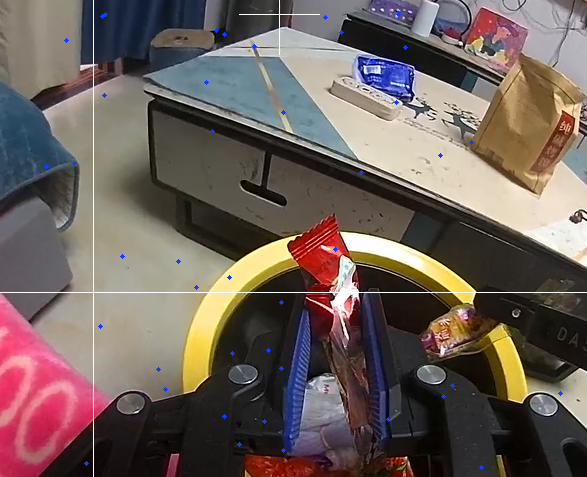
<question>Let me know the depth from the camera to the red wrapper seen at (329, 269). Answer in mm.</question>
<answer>124</answer>
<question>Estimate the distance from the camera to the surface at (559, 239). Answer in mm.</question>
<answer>554</answer>
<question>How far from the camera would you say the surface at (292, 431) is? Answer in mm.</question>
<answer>70</answer>
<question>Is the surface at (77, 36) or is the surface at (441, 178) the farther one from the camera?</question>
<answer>surface at (77, 36)</answer>
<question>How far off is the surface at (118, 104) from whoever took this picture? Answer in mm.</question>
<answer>1429</answer>
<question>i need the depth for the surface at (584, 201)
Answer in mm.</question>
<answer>696</answer>
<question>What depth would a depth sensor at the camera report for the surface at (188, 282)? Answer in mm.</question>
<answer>882</answer>
